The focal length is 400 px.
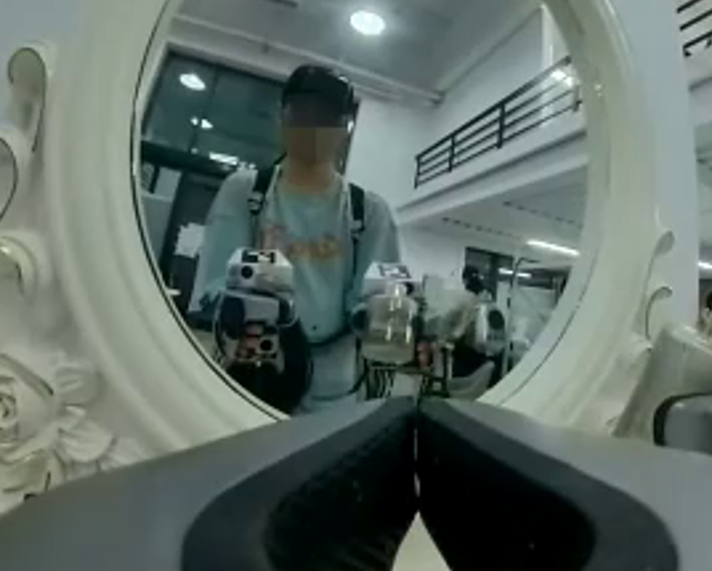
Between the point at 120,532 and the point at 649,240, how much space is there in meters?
0.46

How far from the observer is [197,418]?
24.8 cm

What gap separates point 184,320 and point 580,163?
0.41m

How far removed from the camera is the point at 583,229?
1.242 ft

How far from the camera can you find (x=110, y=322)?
0.766 feet

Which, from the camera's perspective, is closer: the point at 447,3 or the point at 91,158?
the point at 91,158

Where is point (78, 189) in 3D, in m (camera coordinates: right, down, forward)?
(-0.174, -0.052, 0.225)

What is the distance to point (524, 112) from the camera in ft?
1.21

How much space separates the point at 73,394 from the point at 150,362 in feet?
0.19

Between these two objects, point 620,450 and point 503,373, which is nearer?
point 620,450

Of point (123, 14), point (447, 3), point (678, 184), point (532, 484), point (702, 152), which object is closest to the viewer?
point (532, 484)

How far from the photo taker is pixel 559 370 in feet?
1.12

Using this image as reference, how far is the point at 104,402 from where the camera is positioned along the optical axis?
0.791 ft

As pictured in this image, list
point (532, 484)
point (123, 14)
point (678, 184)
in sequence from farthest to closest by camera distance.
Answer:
point (678, 184)
point (123, 14)
point (532, 484)

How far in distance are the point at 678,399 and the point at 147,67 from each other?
36.1 centimetres

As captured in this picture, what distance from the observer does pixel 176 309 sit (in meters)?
0.27

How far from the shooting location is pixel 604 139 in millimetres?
376

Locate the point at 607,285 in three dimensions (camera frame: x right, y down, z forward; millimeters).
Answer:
(247, 8, 355)

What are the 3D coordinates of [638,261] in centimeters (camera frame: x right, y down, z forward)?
(28.8, -1.5, 35.3)

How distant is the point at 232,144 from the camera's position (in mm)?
290

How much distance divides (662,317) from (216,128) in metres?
0.48

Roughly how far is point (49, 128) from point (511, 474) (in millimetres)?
295

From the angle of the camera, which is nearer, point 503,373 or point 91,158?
point 91,158
